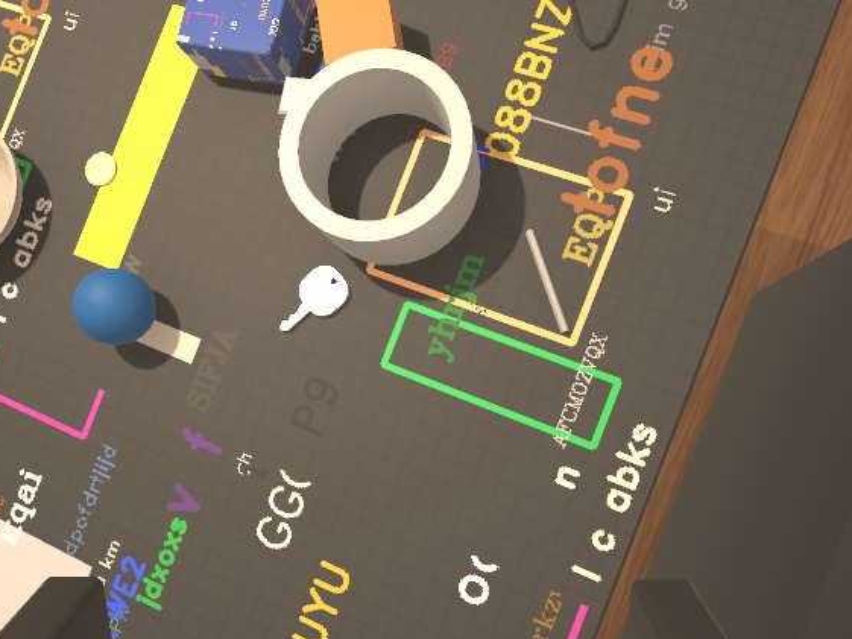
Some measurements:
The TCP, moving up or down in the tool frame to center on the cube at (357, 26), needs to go 0.13 meters up.
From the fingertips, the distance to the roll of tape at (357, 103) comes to 0.31 meters.
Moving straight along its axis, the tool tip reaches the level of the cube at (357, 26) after 0.29 meters.
